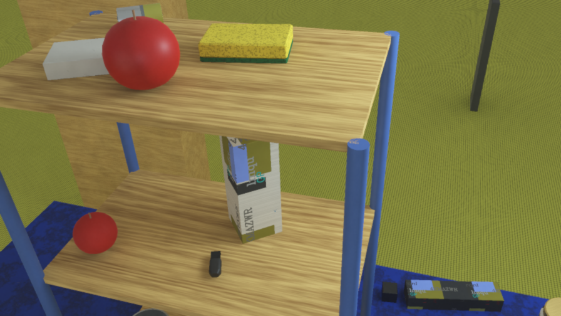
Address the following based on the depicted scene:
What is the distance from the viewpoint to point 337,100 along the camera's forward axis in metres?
0.537

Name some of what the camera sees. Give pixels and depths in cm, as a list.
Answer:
- block [389,292]: 106.6 cm
- box [252,187]: 74.3 cm
- sponge [247,43]: 61.0 cm

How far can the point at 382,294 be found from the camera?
1072mm

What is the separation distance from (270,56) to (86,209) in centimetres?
95.4

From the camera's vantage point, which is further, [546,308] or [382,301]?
[382,301]

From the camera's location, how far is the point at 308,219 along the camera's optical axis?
0.839 meters

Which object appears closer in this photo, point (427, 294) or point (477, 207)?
point (427, 294)

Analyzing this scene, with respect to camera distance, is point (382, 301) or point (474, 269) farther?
point (474, 269)

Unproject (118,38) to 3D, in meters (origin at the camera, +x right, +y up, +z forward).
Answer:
(-0.167, 0.123, 0.524)

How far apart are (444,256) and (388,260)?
0.222 meters

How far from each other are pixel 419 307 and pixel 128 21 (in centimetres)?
82.9

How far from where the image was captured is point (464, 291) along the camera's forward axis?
1054mm

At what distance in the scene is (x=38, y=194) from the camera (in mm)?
2426

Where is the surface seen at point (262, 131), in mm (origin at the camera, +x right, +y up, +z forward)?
(-17, 26, 490)

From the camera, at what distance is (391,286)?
1.080 meters

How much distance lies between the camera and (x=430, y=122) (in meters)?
2.845

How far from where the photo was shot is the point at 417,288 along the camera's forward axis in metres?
1.067

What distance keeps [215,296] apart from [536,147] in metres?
2.371
